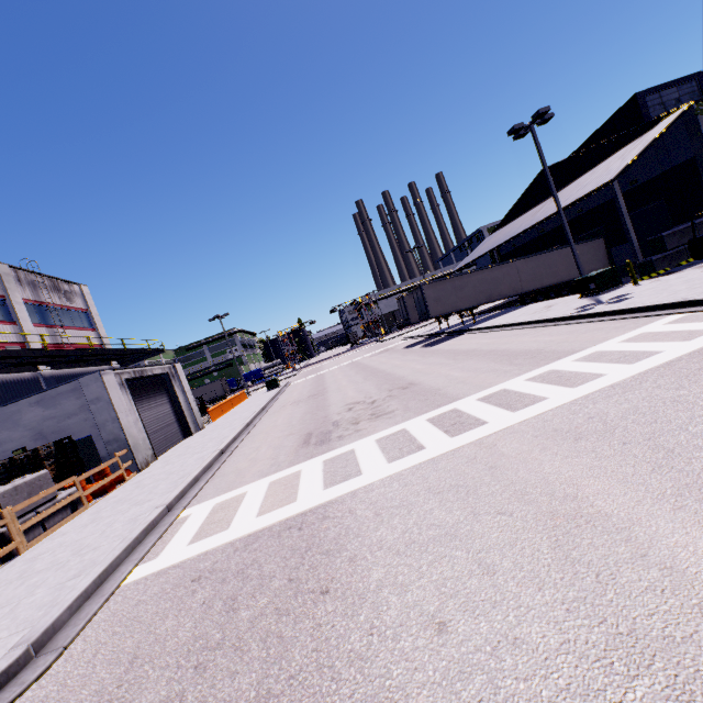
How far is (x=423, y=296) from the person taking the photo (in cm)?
2673

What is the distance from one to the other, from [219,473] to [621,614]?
10967 millimetres

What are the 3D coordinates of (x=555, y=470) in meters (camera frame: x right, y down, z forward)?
(2.75, 1.61, 4.75)

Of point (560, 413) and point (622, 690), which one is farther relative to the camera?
point (560, 413)

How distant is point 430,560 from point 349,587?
3.15 ft

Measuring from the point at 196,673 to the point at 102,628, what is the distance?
253 cm

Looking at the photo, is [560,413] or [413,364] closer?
[560,413]

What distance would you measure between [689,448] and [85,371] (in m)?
33.9

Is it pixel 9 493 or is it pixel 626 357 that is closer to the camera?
pixel 626 357

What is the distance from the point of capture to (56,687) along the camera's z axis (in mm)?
4164

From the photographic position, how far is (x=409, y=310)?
3169cm

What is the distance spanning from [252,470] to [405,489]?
6060mm

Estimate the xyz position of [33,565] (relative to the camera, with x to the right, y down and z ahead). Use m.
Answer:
(-7.44, 5.00, 8.22)

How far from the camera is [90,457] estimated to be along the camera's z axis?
1591 centimetres

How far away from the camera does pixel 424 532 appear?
14.7 feet

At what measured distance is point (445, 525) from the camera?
14.6 ft

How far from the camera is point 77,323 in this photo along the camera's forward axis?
28766 mm

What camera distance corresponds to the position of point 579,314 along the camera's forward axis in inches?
559

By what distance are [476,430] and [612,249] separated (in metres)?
28.9

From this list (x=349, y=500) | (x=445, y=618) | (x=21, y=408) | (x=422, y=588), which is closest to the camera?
(x=445, y=618)

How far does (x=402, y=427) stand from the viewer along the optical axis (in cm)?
905

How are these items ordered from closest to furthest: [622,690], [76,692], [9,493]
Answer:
1. [622,690]
2. [76,692]
3. [9,493]

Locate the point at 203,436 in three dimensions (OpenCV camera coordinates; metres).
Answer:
(-8.46, 4.87, 20.12)
